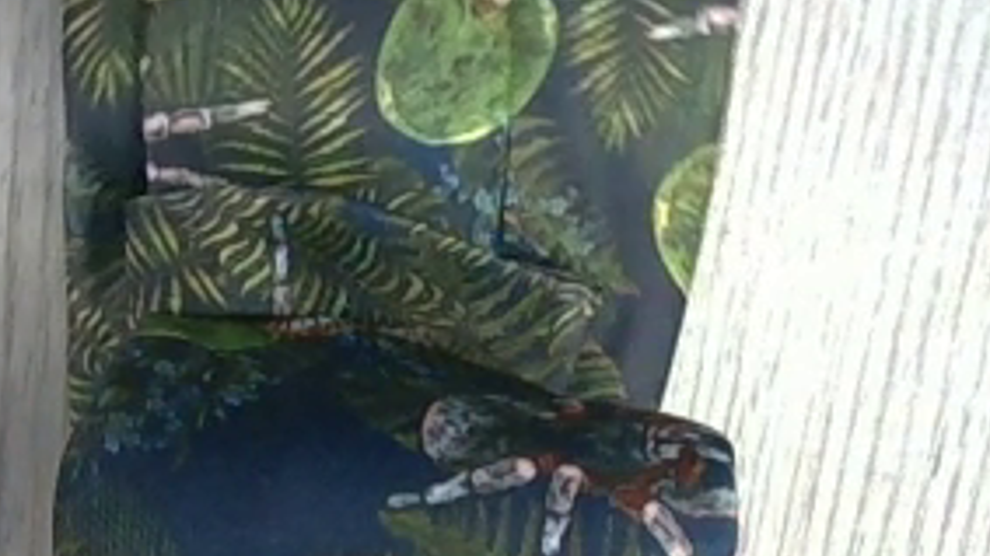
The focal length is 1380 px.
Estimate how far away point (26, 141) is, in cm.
14.3
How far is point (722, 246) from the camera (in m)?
0.15
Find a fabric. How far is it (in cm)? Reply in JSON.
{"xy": [386, 529], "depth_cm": 10.4}
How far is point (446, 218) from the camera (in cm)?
13.4
